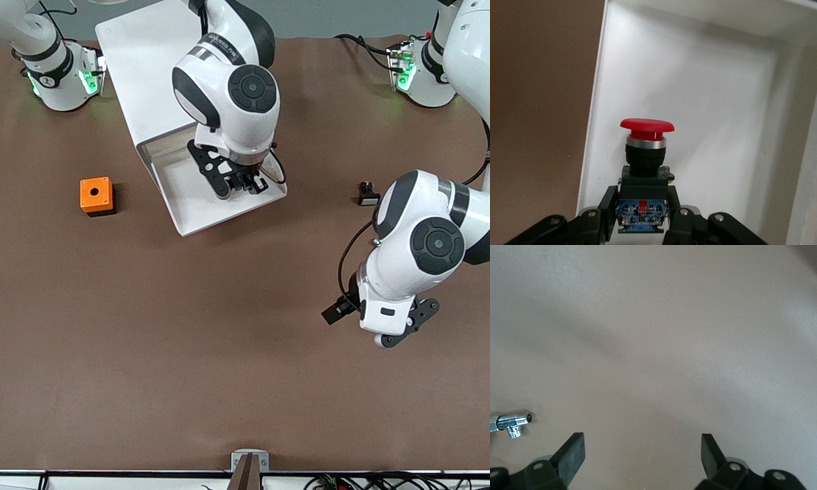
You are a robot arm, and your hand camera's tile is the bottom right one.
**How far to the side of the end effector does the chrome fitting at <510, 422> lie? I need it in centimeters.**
Estimate: 22.2 cm left.

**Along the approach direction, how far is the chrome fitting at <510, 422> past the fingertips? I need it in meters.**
0.147 m ahead.

